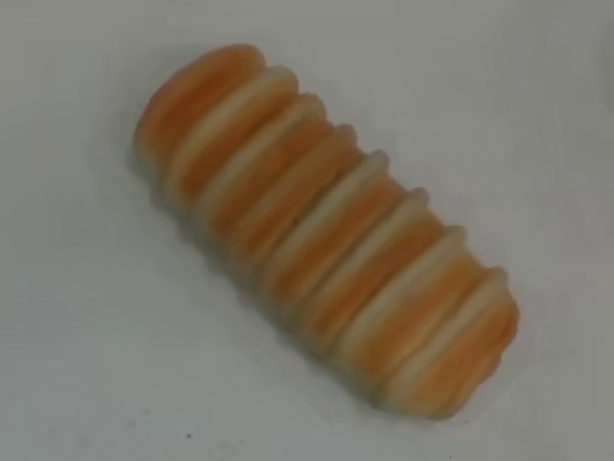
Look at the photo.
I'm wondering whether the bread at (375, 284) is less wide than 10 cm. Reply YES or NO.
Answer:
YES
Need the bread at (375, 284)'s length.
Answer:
13.0 cm
